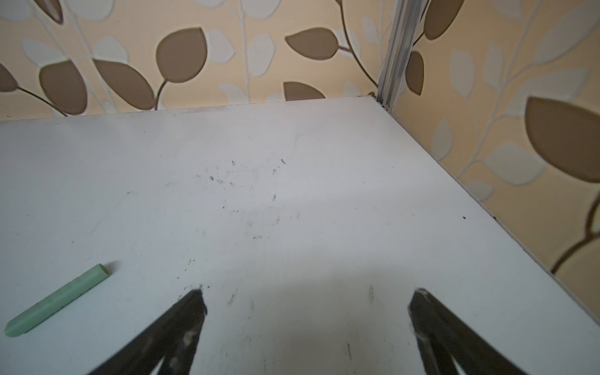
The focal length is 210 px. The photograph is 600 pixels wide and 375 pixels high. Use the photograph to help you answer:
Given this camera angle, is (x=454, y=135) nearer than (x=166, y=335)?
No

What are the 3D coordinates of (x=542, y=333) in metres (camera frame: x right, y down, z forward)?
(0.184, 0.109, 0.163)

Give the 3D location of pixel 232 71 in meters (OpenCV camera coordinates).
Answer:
(-0.145, -0.212, 0.423)

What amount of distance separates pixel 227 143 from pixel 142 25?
9.56 inches

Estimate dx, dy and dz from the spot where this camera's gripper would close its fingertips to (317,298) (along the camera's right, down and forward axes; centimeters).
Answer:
(1.0, 4.0, 8.1)

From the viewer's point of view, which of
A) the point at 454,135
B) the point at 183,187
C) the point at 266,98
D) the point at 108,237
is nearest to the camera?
the point at 108,237

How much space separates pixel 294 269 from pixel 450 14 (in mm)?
393

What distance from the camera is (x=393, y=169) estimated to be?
0.309 meters

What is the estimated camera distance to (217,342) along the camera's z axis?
154mm

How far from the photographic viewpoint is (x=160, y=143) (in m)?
0.346

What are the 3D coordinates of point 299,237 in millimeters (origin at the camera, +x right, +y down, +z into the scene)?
(-5, 52, 220)

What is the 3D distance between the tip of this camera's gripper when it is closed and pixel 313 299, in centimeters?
9.0

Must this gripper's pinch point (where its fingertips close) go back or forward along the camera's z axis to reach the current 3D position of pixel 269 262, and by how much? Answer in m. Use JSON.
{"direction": "forward", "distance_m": 0.104}

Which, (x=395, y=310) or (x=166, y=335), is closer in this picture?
(x=166, y=335)

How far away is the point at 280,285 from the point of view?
18.4 centimetres

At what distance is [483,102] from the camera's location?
0.269 metres

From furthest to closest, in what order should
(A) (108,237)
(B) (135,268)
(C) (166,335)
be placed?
(A) (108,237) → (B) (135,268) → (C) (166,335)

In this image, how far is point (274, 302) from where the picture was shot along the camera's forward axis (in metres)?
0.175

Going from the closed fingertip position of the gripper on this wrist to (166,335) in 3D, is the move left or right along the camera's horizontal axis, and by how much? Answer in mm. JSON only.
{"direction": "left", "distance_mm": 50}

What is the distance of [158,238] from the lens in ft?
0.709

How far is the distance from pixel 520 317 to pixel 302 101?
1.499 ft

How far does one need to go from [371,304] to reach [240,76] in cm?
43.7

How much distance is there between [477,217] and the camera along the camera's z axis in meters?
0.248

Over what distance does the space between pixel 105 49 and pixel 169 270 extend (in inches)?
16.06

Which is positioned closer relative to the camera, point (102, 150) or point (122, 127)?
point (102, 150)

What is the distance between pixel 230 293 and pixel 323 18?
45.2 centimetres

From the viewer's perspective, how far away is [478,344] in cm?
6.5
